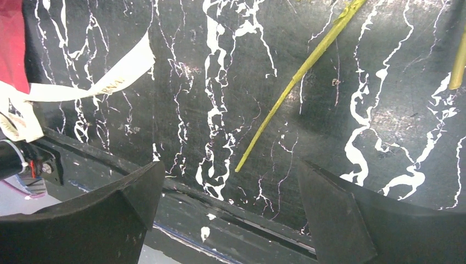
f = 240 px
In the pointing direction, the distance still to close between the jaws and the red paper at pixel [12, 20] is 226 mm.
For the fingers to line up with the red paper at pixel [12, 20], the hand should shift 271 mm to the left.
